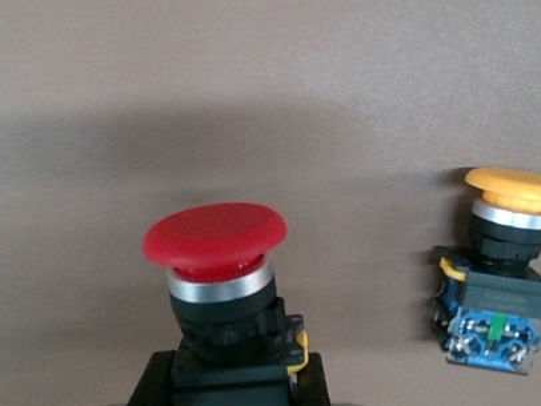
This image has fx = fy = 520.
[request] Are the camera and pixel (228, 310) separated by more than 3.1 inches? (Y/N)
[reply] Y
[request] Locate an orange cap and estimate the distance from the camera (inches).
[reply] (501, 270), 7.9 inches
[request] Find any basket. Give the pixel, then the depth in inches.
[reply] The camera can't see the basket from here.
[request] Given 3 inches, is the button seen at (220, 297) nearer the camera than that? (Y/N)
[reply] N
